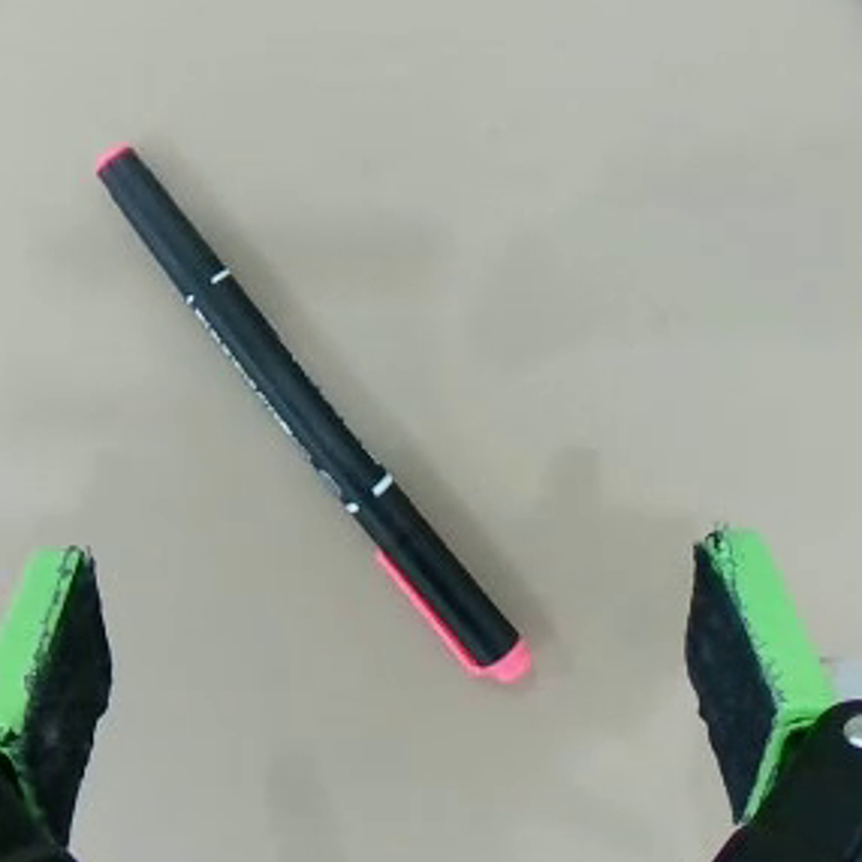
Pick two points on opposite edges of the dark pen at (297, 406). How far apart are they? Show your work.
Real size ≈ 13.2 cm
Endpoints: (102, 161), (513, 678)
Apparent size = √((513 - 102)² + (678 - 161)²) = 660 px
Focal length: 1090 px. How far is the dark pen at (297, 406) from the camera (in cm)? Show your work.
Distance = focal length · real size / apparent size = 1090 · 13.2 / 660 = 21.8 cm
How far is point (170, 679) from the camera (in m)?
0.222
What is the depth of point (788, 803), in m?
0.085
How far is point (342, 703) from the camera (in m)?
0.219
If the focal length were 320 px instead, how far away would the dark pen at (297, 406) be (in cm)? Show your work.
Distance = focal length · real size / apparent size = 320 · 13.2 / 660 = 6.4 cm
